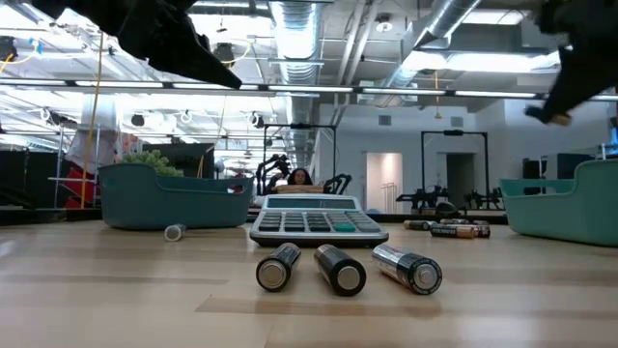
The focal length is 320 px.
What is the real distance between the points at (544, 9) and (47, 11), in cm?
54.8
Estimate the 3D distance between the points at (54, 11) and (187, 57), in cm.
15.3
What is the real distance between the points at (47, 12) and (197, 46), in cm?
16.3
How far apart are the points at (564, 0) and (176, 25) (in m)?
0.405
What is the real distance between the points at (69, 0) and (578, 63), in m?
0.545
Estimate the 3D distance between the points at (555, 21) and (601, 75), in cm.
8.4
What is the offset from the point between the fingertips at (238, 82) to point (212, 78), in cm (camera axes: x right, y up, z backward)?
-2.2, -0.4, 3.0
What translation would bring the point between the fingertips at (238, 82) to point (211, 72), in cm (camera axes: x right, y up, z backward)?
-2.2, 0.2, 3.3
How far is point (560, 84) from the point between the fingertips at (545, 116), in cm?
4.0
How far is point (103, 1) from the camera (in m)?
0.319
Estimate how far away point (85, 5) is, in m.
0.323
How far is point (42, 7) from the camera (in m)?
0.323
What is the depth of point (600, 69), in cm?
32.4
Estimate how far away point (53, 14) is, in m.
0.340
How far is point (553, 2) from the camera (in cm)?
34.2
